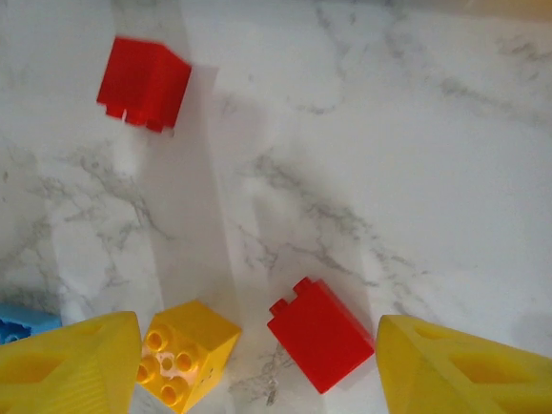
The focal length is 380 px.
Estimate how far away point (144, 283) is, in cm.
21.5
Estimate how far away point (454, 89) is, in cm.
17.2
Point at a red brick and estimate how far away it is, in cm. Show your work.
Location: (144, 83)
Edge pixels: (132, 124), (156, 42)
Apparent size = √((156 - 132)² + (124 - 42)²) = 85 px
Actual size ≈ 4.4 cm
Depth = focal length · actual size / apparent size = 380 · 4.4 / 85 = 19.7 cm
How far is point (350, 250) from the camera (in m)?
0.180
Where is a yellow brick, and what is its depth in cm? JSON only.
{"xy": [188, 352], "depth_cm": 15.7}
